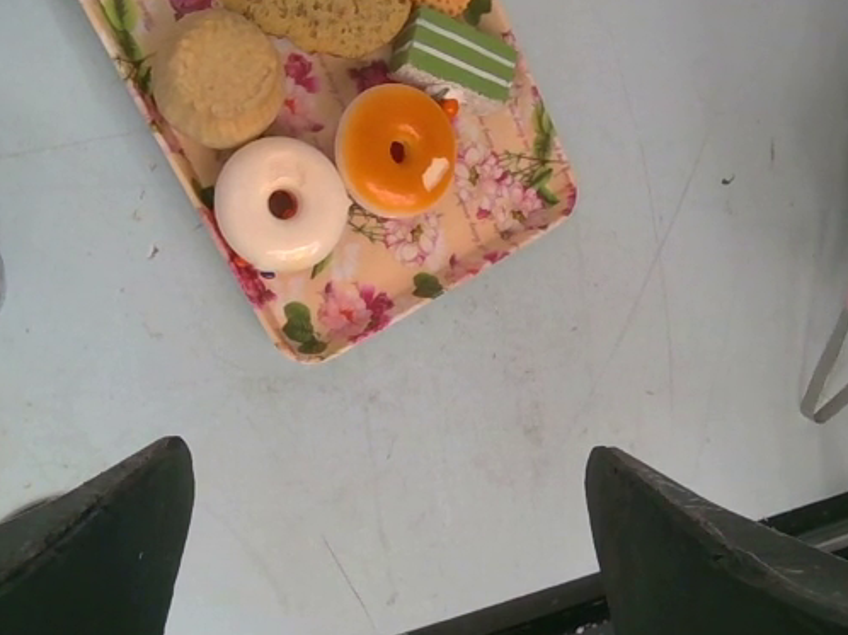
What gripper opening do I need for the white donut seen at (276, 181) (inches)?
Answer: Maybe 2.6 inches.
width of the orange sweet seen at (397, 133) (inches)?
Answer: 2.6 inches or so.
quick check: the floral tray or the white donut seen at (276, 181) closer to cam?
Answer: The white donut, I think.
